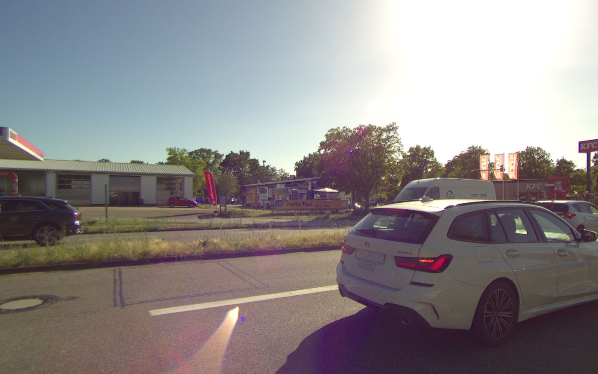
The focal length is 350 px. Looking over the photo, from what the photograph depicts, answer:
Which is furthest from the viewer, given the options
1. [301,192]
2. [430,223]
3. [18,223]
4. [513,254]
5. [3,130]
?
[301,192]

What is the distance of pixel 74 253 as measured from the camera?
7.51 m

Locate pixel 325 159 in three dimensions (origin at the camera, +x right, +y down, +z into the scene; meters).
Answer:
(2.48, -2.40, 32.32)

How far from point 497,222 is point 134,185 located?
55.4 m

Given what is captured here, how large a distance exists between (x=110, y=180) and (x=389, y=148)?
3955 centimetres

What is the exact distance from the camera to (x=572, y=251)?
426 cm

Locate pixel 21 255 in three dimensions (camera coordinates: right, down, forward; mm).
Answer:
(-5402, 1279, 7219)

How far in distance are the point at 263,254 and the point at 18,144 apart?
103 feet

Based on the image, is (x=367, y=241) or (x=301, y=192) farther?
(x=301, y=192)

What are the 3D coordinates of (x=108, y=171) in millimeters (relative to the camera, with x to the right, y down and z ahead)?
(-26374, -2094, 50964)

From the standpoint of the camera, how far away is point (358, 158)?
30.8 meters

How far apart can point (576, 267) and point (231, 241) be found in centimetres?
717

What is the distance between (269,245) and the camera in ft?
30.8

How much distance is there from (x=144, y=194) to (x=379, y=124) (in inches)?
1442

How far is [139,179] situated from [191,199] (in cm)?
899

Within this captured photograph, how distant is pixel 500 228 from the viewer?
374cm

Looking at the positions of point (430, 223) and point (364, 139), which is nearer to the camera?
point (430, 223)

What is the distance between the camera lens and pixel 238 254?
8.74 meters

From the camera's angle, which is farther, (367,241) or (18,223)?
(18,223)

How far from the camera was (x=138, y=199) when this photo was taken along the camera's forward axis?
5283cm

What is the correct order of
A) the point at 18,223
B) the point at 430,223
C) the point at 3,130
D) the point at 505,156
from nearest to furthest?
the point at 430,223 → the point at 18,223 → the point at 3,130 → the point at 505,156

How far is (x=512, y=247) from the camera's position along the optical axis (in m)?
3.71

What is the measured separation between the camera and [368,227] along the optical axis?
12.7 feet
